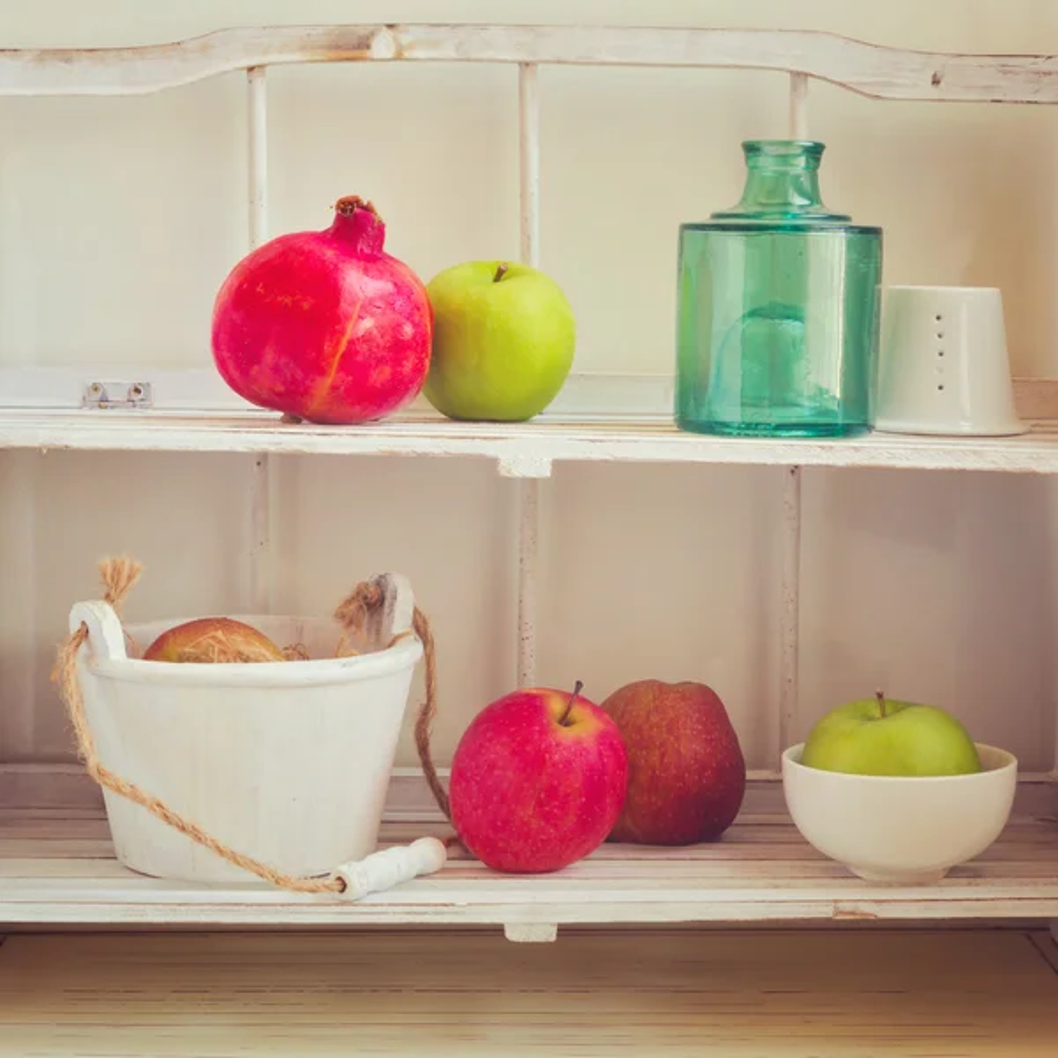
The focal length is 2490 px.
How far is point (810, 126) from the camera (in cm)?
128.4
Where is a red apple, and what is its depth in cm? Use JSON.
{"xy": [536, 780], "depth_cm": 111.9}
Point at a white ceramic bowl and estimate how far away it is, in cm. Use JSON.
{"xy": [901, 817], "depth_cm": 110.9}
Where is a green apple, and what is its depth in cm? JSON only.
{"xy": [891, 741], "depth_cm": 112.1}
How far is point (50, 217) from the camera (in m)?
1.277
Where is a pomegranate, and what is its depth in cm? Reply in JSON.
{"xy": [325, 323], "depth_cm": 109.9}
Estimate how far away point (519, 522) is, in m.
1.296
